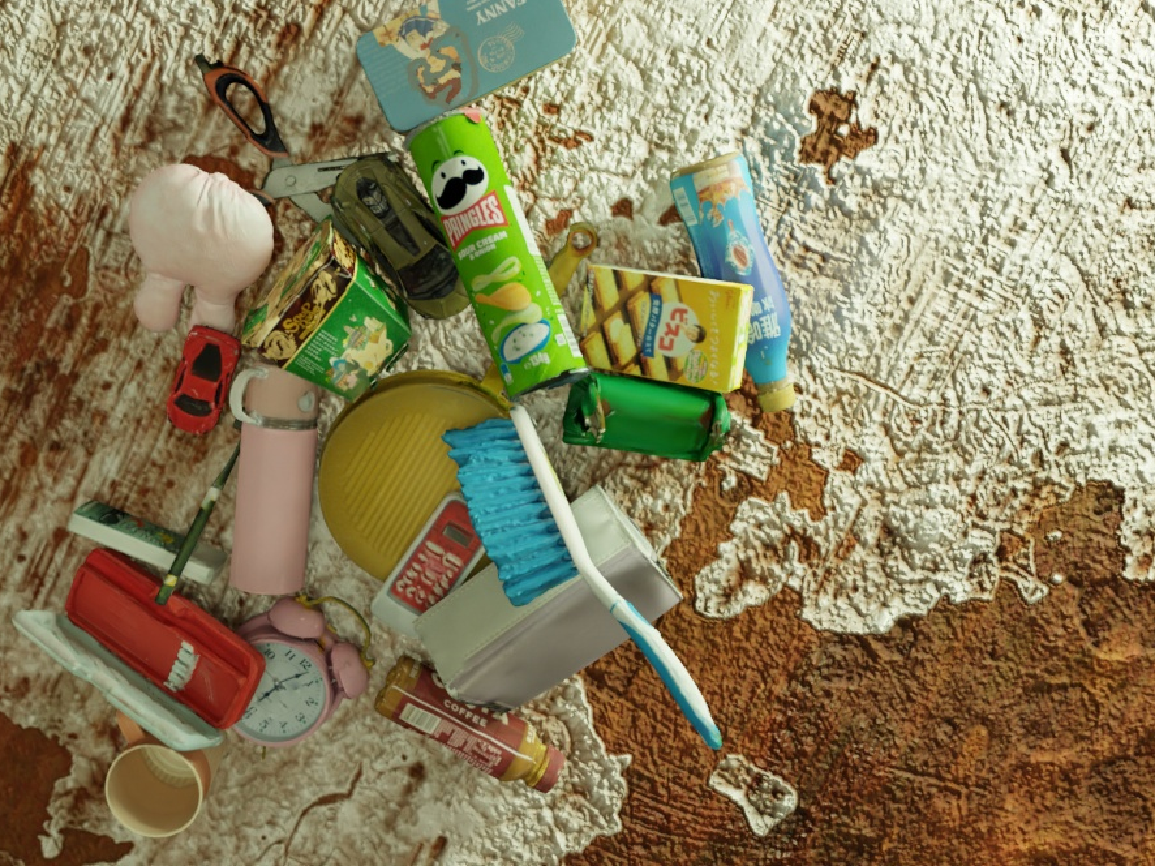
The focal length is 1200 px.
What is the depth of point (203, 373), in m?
1.016
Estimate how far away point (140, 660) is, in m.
0.963
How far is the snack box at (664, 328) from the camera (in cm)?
99.5
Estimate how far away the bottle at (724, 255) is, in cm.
100.5
